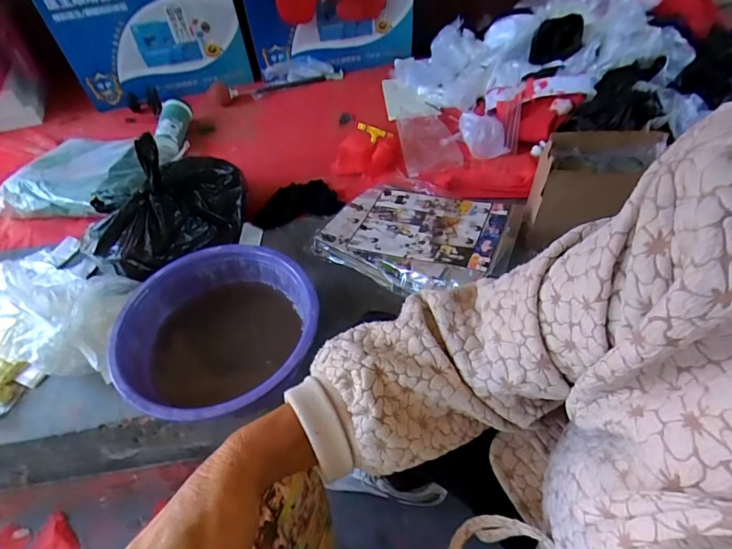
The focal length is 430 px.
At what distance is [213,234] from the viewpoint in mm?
815

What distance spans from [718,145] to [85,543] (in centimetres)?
92.2

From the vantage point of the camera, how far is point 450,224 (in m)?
0.782

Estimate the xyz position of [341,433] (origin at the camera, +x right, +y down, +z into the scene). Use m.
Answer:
(-0.016, 0.104, 0.283)

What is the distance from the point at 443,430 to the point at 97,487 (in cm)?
73.0

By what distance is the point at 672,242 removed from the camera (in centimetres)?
18.2

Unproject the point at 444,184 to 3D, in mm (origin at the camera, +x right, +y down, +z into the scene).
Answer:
(165, -187, 901)

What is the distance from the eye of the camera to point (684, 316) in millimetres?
162

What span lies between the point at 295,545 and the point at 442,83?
1.115m

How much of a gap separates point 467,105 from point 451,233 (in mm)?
551

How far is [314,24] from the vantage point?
108.4 centimetres

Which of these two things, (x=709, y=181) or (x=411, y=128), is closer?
(x=709, y=181)

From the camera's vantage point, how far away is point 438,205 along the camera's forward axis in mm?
820

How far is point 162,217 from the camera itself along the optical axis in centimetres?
75.8

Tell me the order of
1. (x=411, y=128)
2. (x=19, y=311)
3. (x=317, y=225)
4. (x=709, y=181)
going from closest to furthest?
(x=709, y=181) < (x=19, y=311) < (x=317, y=225) < (x=411, y=128)

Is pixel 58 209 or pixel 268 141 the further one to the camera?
pixel 268 141

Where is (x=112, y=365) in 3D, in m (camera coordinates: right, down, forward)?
(-0.347, 0.125, 0.591)

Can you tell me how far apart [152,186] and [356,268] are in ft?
1.208

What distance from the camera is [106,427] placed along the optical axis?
0.641 m

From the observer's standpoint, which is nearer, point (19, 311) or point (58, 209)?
point (19, 311)

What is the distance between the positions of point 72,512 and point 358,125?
0.943 metres

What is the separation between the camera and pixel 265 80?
1222mm

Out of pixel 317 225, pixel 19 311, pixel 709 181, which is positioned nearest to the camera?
pixel 709 181
